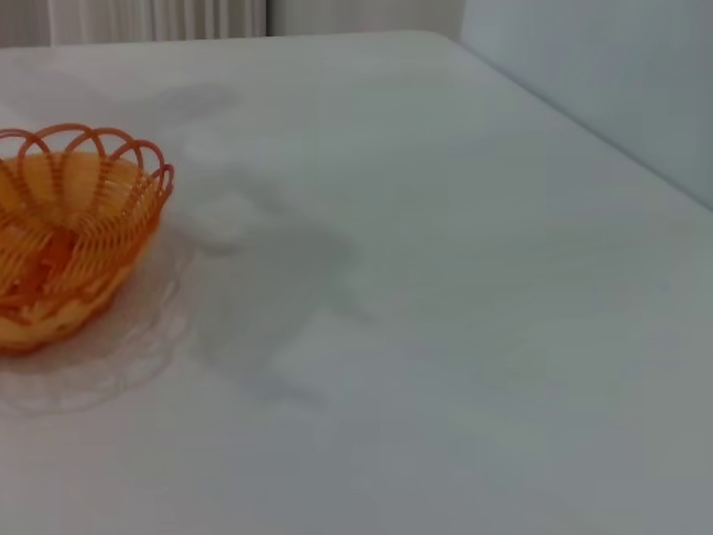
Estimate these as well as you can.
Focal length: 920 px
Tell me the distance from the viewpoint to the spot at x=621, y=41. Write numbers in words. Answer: sixty-six centimetres
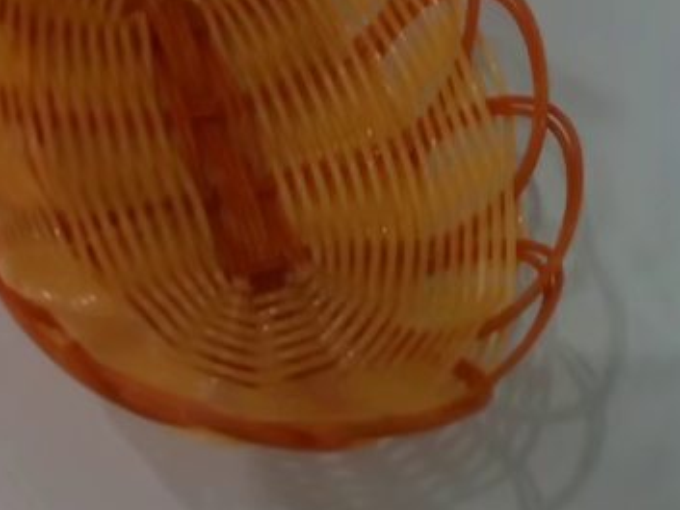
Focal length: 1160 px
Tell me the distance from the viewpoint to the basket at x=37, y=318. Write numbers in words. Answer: twenty centimetres
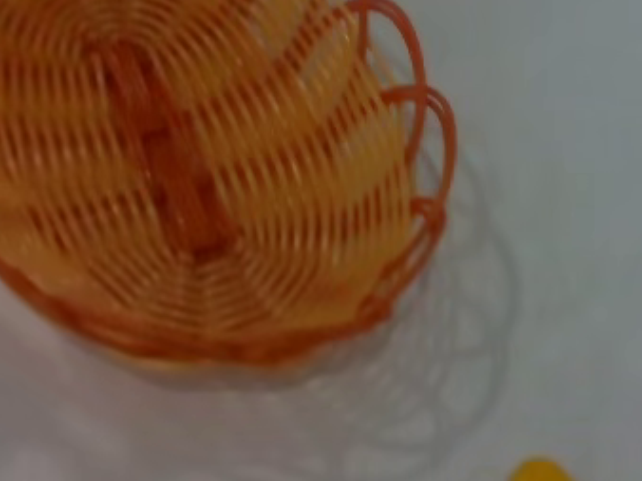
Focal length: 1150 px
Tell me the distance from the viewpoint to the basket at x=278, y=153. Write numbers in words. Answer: thirty centimetres
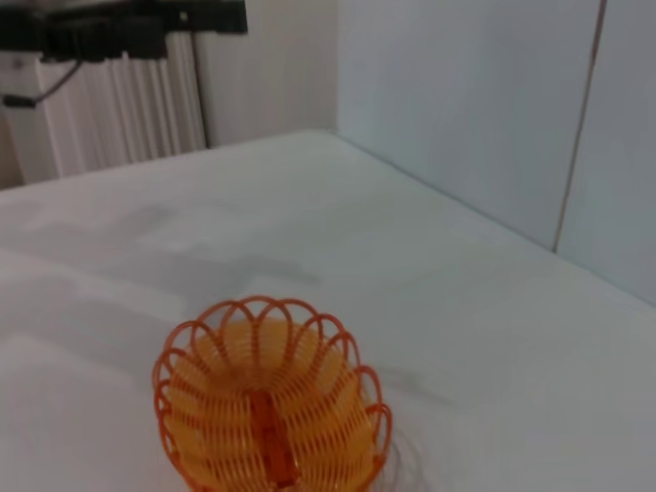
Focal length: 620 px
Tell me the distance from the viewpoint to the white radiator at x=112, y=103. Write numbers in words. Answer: one hundred forty-three centimetres
